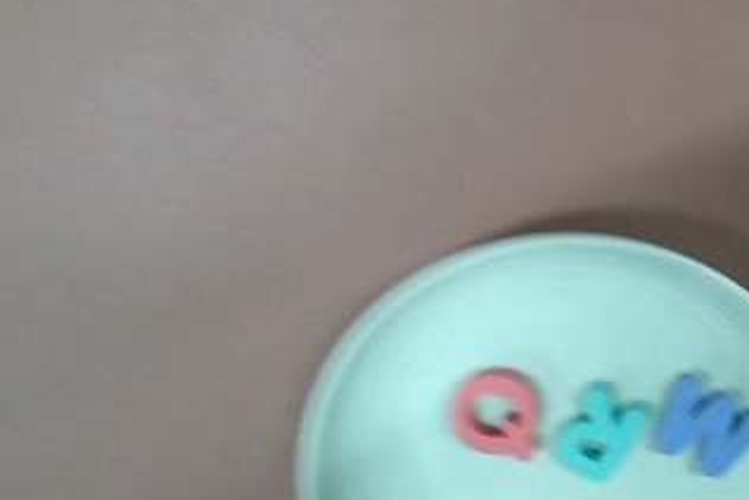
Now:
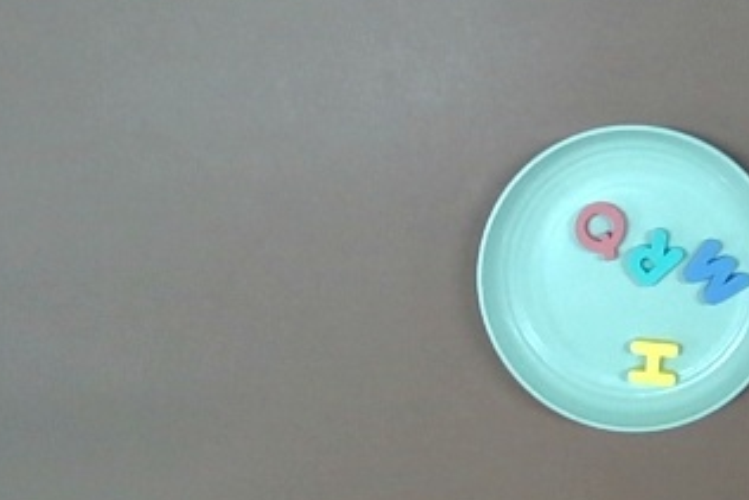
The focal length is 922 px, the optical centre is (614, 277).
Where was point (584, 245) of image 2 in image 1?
[477, 446]
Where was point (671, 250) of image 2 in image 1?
[625, 412]
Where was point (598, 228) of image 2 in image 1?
[492, 412]
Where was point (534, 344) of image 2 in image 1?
out of view
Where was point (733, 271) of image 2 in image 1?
[737, 412]
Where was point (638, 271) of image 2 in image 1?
[582, 460]
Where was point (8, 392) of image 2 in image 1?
out of view
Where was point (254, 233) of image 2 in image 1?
out of view
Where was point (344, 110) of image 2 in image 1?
[10, 345]
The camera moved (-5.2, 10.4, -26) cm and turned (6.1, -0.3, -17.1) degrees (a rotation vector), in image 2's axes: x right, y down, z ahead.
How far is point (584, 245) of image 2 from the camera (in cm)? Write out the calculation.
In image 1: (477, 446)
Lens distortion: small
Corrected for the turn = (477, 446) rotated by (-6.1, 0.3, 17.1) degrees = (419, 499)
Shift in y = 499 − 245 = 254 px
Pixels from centre = 499 − 277 = 222 px
Depth = (focal length × move down − pixels from centre × move ahead) / shift = (922 × 10.4 − 222 × (-26)) / 254 = (9588.8 − (-5772)) / 254 = 15360.8 / 254 = 60.5 cm
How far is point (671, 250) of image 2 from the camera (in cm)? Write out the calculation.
In image 1: (625, 412)
Lens distortion: small
Corrected for the turn = (625, 412) rotated by (-6.1, 0.3, 17.1) degrees = (574, 511)
Shift in y = 511 − 250 = 261 px
Pixels from centre = 511 − 277 = 234 px
Depth = (focal length × move down − pixels from centre × move ahead) / shift = (922 × 10.4 − 234 × (-26)) / 261 = (9588.8 − (-6084)) / 261 = 15672.8 / 261 = 60.0 cm
